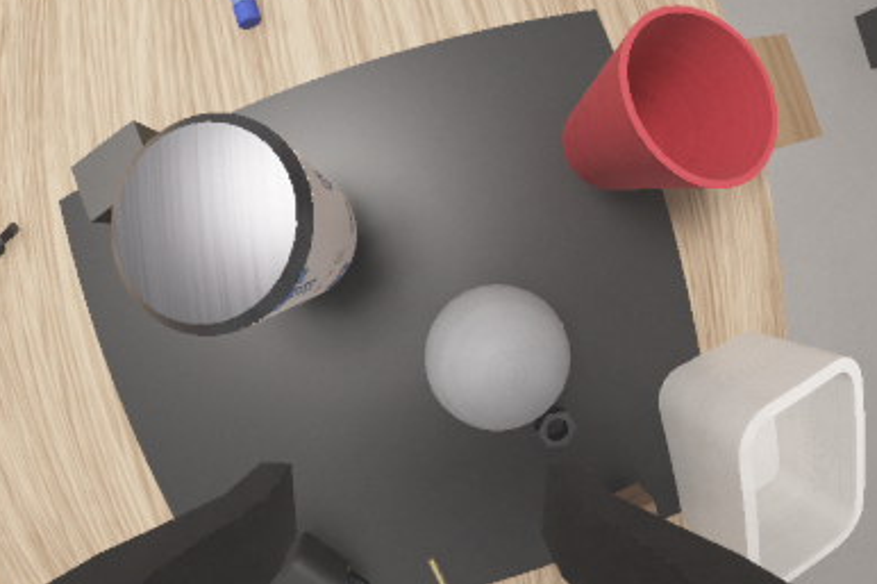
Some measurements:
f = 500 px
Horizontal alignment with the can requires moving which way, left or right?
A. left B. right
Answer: A
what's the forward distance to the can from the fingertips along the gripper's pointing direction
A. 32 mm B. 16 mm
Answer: B
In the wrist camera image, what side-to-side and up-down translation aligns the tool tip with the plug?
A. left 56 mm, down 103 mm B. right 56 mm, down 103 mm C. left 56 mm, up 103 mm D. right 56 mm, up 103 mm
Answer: A
